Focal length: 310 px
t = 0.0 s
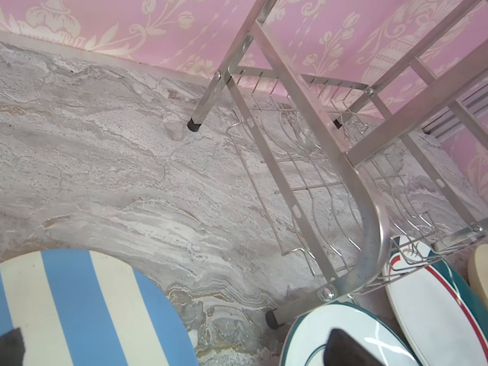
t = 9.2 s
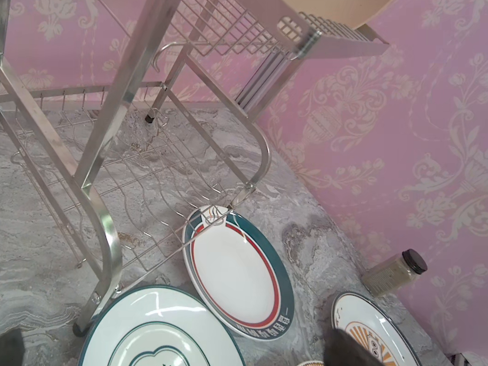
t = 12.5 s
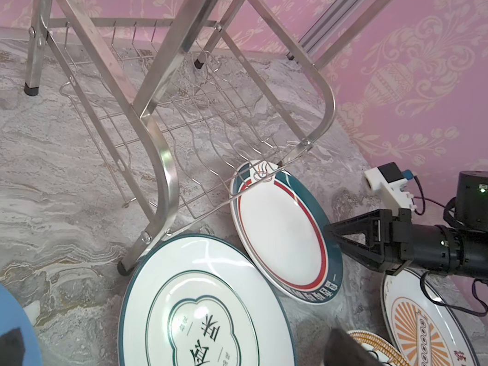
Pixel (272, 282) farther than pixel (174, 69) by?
Close to 0.200m.
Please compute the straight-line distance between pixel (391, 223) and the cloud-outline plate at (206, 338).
The distance is about 0.288m.
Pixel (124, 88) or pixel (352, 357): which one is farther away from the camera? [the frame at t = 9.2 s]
The more distant is pixel (124, 88).
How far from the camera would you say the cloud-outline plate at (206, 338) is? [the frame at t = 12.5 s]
Close to 0.330m.
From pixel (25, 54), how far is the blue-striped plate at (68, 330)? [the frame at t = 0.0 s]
roughly 0.285m
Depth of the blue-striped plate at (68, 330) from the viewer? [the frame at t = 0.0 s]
The depth is 0.210m.
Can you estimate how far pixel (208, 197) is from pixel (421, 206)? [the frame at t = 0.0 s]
Close to 0.434m.
